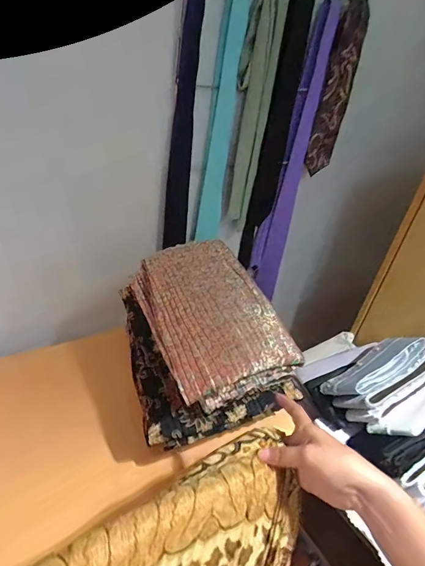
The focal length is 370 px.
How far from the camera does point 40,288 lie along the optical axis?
36.65 inches

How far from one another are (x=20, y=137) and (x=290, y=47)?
0.68 m

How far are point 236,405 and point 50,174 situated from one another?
757mm

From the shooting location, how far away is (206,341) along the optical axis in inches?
21.25

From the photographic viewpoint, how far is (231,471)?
363 mm

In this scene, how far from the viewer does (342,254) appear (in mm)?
1171

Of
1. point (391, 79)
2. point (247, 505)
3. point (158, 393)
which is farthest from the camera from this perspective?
point (391, 79)

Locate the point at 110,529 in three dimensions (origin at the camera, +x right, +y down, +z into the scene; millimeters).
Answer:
(-81, 196, 295)

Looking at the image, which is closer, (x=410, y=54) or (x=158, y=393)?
(x=158, y=393)

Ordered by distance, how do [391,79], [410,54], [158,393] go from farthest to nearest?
[391,79] > [410,54] > [158,393]

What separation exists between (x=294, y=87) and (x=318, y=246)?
0.59 metres

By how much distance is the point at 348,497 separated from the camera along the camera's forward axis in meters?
0.36

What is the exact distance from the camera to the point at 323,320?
1.39 meters

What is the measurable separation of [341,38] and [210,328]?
656 millimetres

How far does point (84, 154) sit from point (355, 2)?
0.69 metres

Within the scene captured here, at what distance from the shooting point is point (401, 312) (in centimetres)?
96.7

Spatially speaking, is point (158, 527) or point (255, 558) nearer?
point (158, 527)

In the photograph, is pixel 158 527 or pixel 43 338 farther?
pixel 43 338

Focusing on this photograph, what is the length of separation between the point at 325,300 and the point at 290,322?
0.708 ft

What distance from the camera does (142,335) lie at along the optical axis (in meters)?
0.63

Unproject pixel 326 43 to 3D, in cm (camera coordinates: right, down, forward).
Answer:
(22.7, -47.8, 73.8)

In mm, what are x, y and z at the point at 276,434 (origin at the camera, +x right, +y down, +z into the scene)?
(72, 172, 423)

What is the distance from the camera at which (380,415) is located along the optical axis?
2.298 feet
